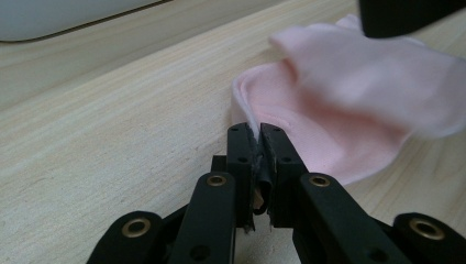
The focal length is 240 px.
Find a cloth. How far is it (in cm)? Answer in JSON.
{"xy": [341, 105], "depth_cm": 12.2}
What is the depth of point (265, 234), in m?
0.10
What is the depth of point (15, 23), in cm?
12.3
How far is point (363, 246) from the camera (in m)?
0.04
